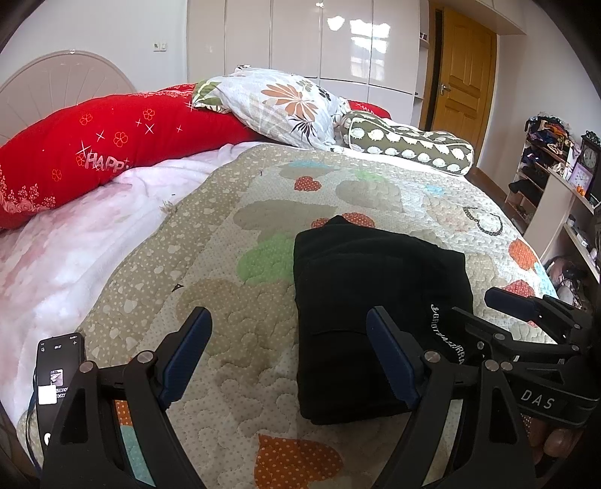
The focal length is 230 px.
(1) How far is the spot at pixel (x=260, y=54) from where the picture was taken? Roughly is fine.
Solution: 151 centimeters
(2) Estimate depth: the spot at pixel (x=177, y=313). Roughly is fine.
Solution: 20 centimeters
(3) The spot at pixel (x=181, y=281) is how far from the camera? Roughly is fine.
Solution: 23 centimeters
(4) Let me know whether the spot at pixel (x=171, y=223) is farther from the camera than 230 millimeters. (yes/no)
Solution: yes
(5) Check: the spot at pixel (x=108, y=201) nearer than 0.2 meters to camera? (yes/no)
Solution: no
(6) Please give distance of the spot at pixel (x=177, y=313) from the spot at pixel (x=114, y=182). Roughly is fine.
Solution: 50 centimeters
